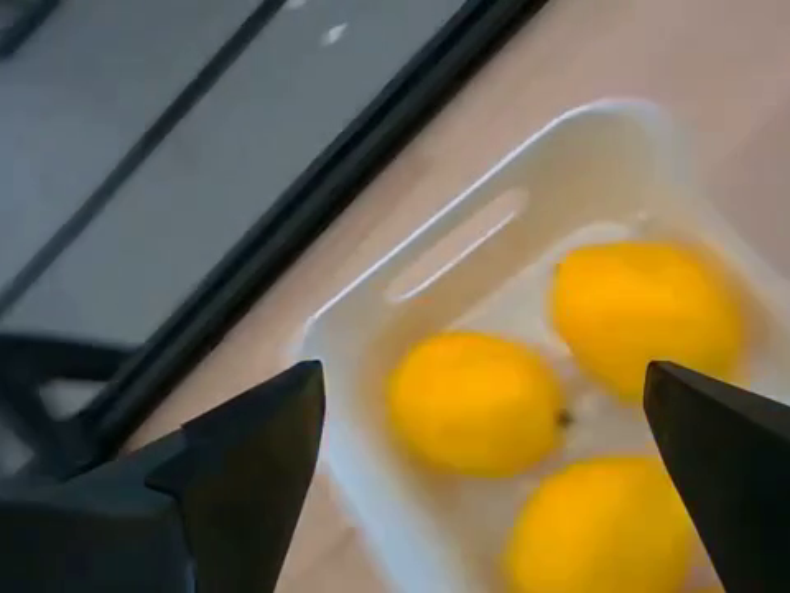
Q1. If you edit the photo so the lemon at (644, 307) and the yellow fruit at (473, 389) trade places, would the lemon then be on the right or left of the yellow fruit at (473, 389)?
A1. Left.

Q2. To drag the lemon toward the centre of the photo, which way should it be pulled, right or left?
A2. Left.

